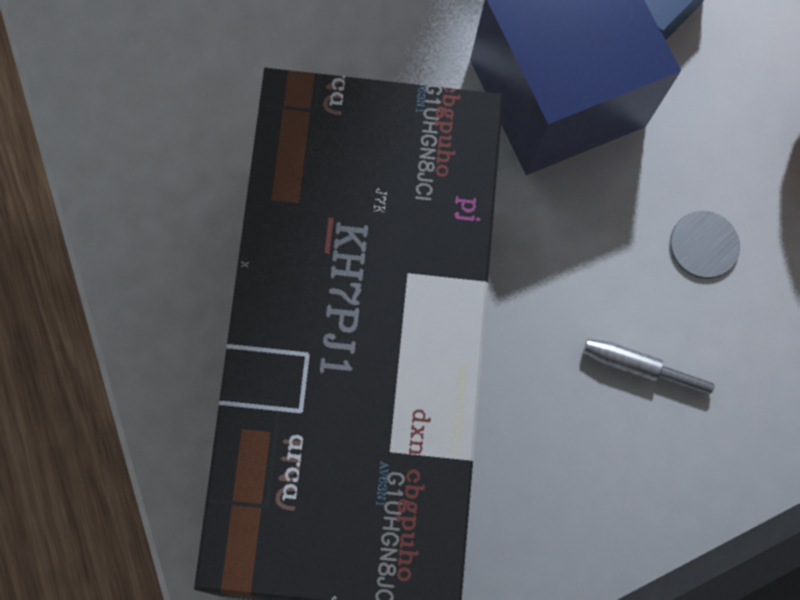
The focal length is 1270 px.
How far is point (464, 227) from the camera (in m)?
0.331
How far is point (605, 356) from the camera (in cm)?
39.7
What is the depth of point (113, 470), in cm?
129.9
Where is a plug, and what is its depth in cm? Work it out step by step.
Pixel: (642, 364)
Edge pixels: (585, 345), (713, 389)
Size in the image = sqrt((713 - 585)^2 + (389 - 345)^2) = 135 px
Real size ≈ 4.2 cm
Depth = focal length * real size / size in the image = 1270 * 4.2 / 135 = 39.5 cm
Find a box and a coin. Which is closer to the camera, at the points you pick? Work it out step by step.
Box: pixel (354, 344), depth ≈ 32.2 cm
Coin: pixel (704, 244), depth ≈ 41.3 cm
Comparison: 32.2 < 41.3
Answer: box
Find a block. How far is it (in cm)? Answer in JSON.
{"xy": [571, 72], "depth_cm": 37.9}
